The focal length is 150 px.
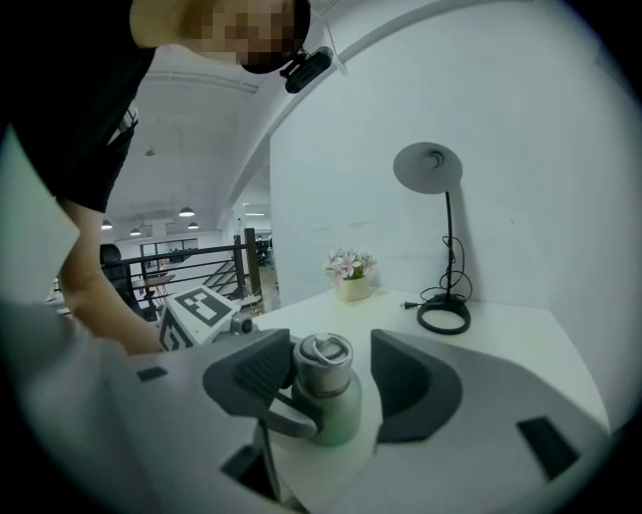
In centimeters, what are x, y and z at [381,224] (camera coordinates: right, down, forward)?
(23.2, -12.9, 59.9)

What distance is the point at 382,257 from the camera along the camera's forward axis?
2.017 ft

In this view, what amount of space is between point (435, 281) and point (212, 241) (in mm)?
6490

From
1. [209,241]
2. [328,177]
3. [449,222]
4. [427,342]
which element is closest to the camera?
[427,342]

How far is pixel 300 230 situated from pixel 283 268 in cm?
47.7

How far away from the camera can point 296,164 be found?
3.388 feet

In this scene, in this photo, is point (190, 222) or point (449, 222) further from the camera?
point (190, 222)

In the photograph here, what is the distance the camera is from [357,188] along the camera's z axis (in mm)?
665

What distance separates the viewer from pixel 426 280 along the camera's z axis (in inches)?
19.00

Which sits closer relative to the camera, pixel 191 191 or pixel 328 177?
pixel 328 177

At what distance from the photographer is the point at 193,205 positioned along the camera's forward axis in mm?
4037

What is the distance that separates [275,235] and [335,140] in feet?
3.315

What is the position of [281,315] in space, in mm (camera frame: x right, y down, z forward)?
(-143, 194, 457)

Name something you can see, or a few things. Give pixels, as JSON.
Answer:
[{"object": "lid", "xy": [326, 359]}]

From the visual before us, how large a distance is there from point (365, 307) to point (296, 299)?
902 millimetres

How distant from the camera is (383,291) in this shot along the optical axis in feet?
1.884

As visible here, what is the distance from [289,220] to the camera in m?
1.189

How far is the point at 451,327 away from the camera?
0.929ft
